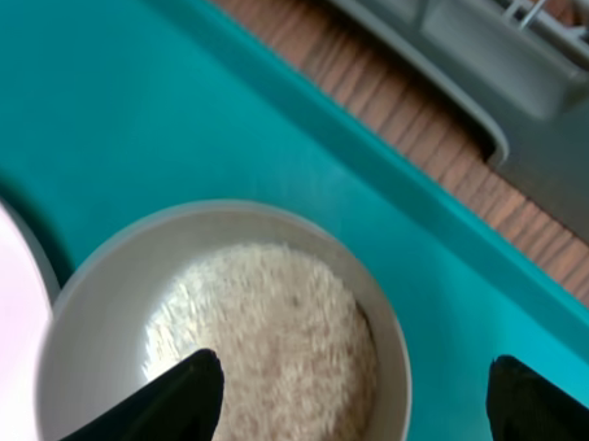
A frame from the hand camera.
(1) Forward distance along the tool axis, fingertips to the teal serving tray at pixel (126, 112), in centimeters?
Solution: That'd be 11.8 cm.
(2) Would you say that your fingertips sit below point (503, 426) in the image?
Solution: No.
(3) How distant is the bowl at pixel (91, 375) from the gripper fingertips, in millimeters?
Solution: Distance is 110 mm.
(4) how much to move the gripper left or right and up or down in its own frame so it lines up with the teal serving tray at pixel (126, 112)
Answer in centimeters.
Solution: It's 10.2 cm left and 3.5 cm up in the gripper's frame.
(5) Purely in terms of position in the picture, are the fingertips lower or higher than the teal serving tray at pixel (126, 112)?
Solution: The fingertips are lower in the picture.
